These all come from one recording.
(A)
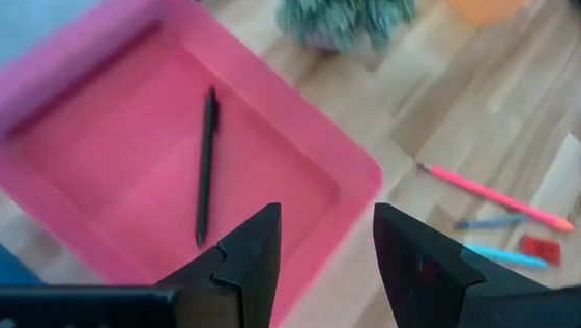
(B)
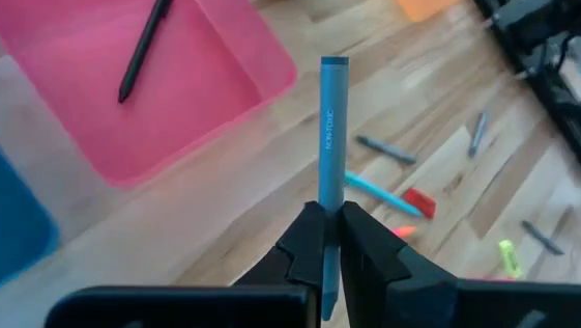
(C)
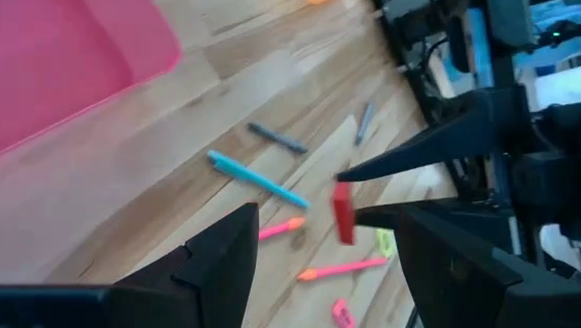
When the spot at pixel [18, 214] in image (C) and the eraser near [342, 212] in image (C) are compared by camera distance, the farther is the spot at pixel [18, 214] in image (C).
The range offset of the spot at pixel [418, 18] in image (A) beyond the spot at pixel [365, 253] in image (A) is 8.1 cm.
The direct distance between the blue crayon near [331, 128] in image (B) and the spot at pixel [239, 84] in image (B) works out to 28.4 cm.
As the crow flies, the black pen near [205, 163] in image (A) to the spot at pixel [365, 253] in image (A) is 16.8 cm.
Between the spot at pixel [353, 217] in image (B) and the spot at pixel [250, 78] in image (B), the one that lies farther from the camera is the spot at pixel [250, 78] in image (B).
